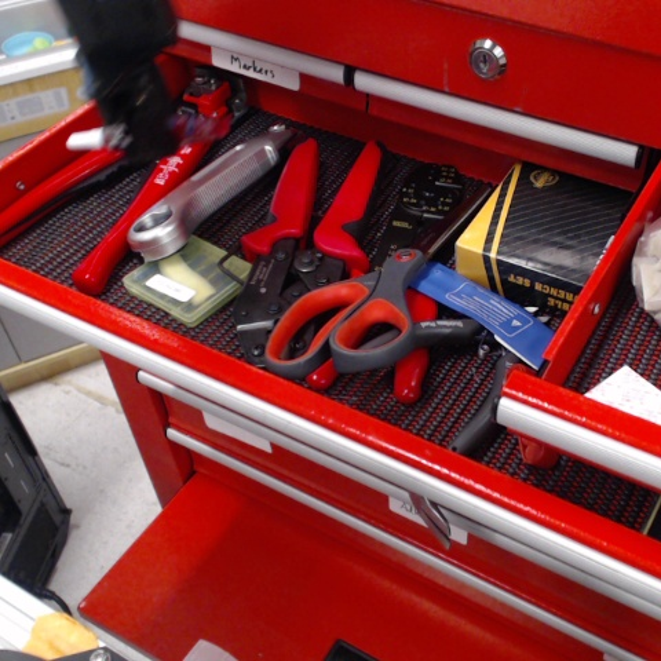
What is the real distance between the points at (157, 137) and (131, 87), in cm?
3.5
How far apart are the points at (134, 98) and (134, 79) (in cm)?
0.9
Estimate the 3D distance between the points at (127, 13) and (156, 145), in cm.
7.1
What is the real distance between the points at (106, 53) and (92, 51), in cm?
0.6
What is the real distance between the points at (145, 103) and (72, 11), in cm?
5.0
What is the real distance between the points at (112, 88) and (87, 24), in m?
0.04
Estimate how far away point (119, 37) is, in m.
0.39
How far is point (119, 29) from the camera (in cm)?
38.8
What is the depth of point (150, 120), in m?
0.41
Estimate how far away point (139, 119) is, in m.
0.41
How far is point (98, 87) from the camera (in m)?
0.37
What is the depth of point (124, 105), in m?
0.40
